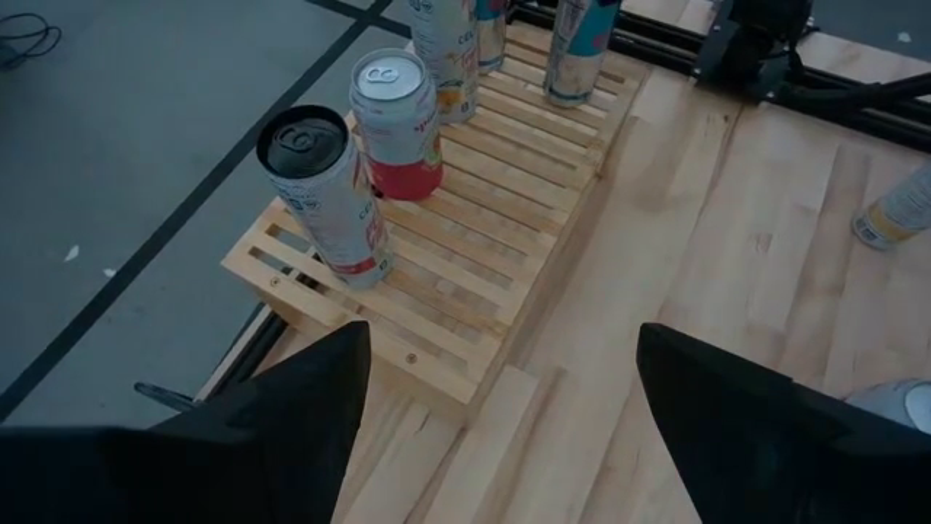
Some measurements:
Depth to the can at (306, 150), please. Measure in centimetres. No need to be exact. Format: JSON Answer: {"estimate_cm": 27}
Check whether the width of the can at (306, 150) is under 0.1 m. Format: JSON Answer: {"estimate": true}
